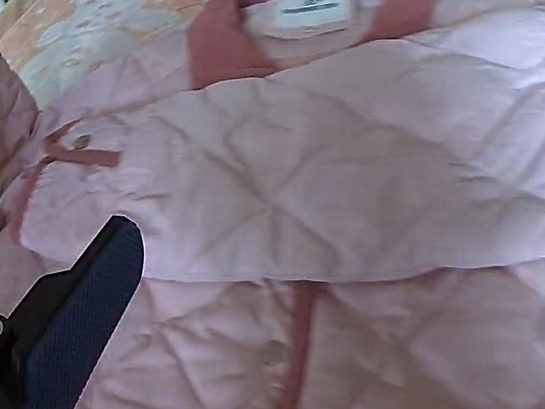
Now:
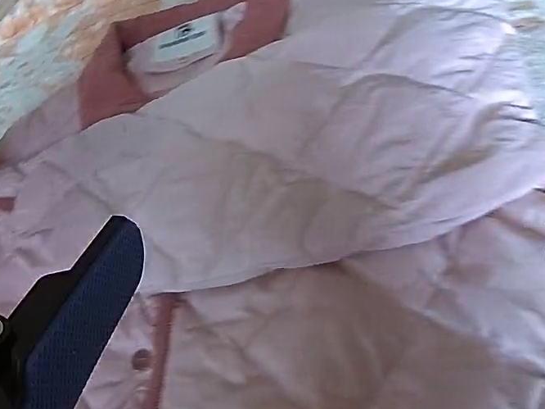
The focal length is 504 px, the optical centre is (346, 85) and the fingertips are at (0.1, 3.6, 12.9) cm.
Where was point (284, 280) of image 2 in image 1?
[449, 280]
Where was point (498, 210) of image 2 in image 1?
out of view
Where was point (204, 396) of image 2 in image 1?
[355, 396]
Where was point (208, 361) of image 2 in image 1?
[361, 358]
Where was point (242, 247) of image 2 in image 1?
[415, 240]
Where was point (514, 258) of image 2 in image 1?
out of view
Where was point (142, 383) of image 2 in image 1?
[275, 378]
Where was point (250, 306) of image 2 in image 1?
[411, 304]
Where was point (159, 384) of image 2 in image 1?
[298, 380]
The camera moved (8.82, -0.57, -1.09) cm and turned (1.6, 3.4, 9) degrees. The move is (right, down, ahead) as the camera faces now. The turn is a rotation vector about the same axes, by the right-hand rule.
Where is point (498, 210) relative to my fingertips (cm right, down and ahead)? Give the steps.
Match in image 1: out of view, so can't triangulate
Estimated depth ≈ 23.5 cm
Right of the camera ≈ 7.5 cm
Down from the camera ≈ 6.1 cm
From the fingertips = (right, down, depth) - fingertips = (7.5, 6.1, 23.5) - (0.1, 3.6, 12.9) = (7.4, 2.5, 10.6) cm
Would closing now pinch that exact spot? no
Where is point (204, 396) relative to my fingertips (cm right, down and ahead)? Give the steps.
Match in image 1: (355, 396)
Lens distortion: too large to triangulate
Estimated depth ≈ 21.6 cm
Right of the camera ≈ -7.3 cm
Down from the camera ≈ 16.0 cm
From the fingertips = (right, down, depth) - fingertips = (-7.3, 16.0, 21.6) - (0.1, 3.6, 12.9) = (-7.4, 12.4, 8.7) cm
Would closing now pinch that exact spot? no
